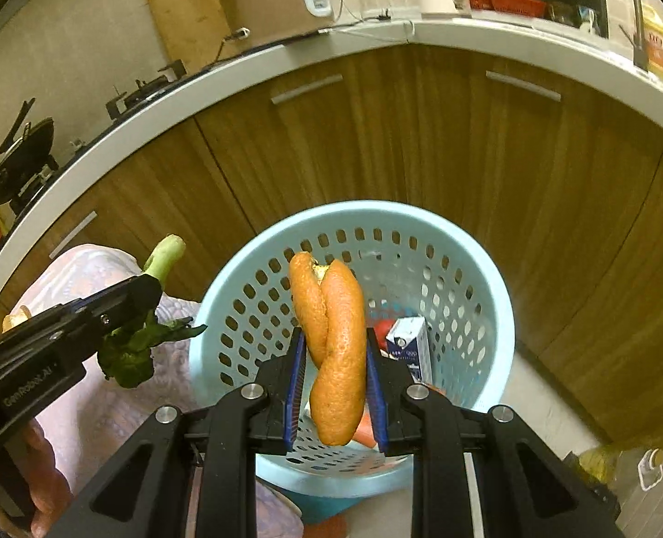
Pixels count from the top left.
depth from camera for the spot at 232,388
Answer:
About 0.236 meters
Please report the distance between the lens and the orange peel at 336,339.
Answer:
About 0.100 meters
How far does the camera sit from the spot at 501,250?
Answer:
About 0.579 meters
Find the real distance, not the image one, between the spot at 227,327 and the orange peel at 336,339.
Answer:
About 0.200 meters
